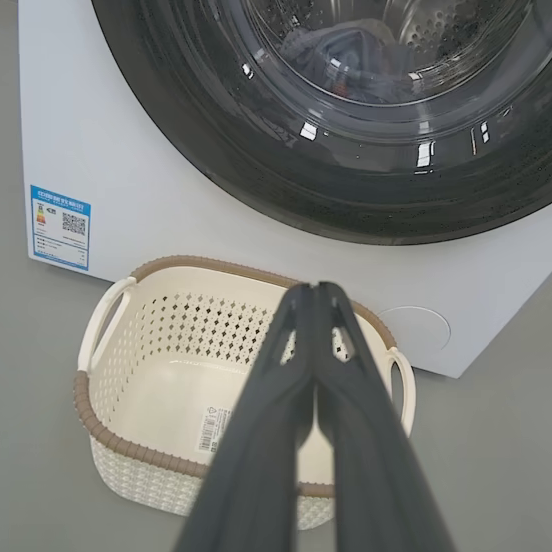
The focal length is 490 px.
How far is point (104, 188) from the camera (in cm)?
49.6
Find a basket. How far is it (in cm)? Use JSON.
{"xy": [162, 375], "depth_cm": 52.7}
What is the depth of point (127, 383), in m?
0.493
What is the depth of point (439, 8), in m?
0.421
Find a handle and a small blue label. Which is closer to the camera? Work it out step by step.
Handle: at (126, 283), depth ≈ 44.0 cm
Small blue label: at (60, 213), depth ≈ 52.1 cm
Comparison: 44.0 < 52.1
Answer: handle
